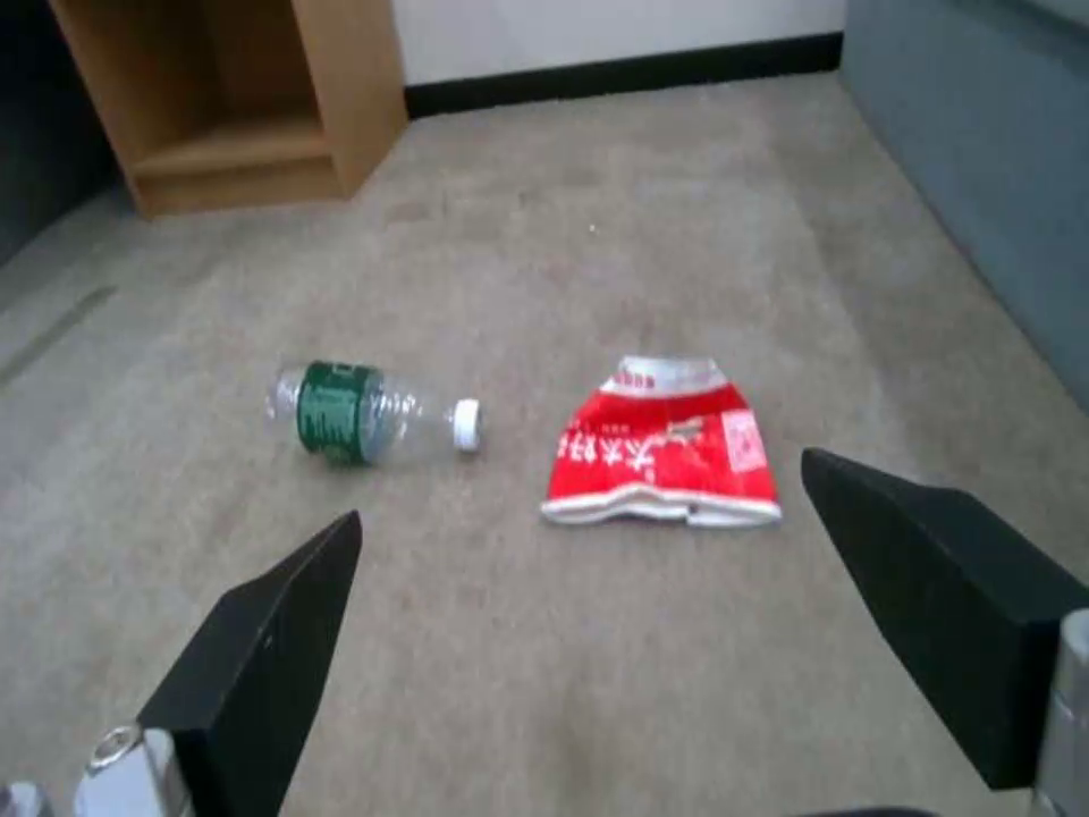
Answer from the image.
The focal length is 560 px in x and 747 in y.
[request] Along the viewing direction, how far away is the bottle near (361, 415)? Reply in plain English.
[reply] The range from the camera to the bottle near (361, 415) is 17.3 inches.
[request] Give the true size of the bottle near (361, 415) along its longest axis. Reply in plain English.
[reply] The longest measurement of the bottle near (361, 415) is around 6.7 inches.
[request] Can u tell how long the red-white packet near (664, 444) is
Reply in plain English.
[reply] Judging from the image, the red-white packet near (664, 444) is about 5.8 inches long.
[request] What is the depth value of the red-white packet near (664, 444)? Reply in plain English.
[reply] From the viewpoint of this photo, the red-white packet near (664, 444) is 16.3 inches away.
